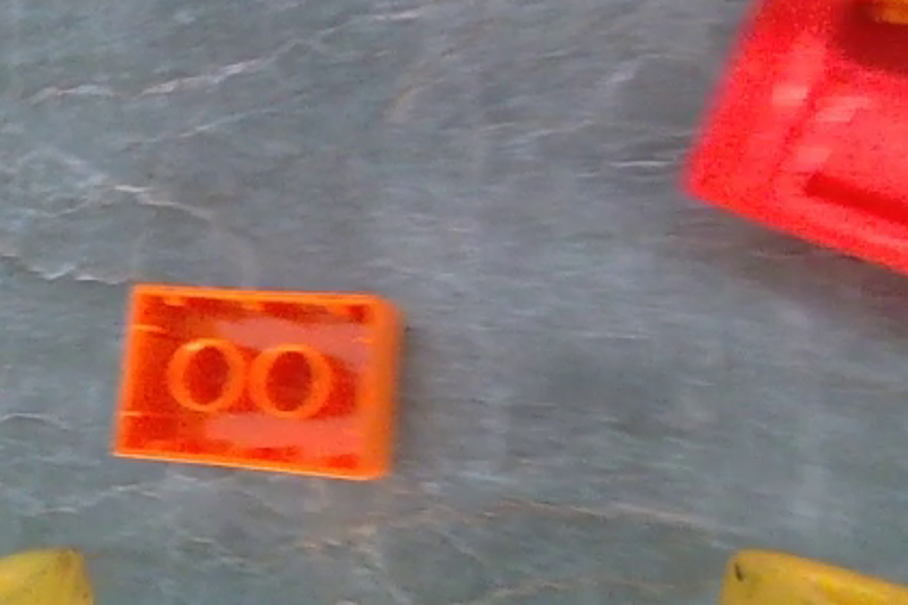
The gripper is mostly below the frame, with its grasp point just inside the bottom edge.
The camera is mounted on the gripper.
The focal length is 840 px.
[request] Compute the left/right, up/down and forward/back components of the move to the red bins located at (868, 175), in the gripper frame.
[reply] Right by 0.067 m, up by 0.032 m and forward by 0.047 m
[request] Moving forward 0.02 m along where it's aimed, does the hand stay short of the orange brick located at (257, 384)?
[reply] Yes
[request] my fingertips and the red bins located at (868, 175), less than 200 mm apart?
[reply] Yes
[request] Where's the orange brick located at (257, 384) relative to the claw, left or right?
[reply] Left
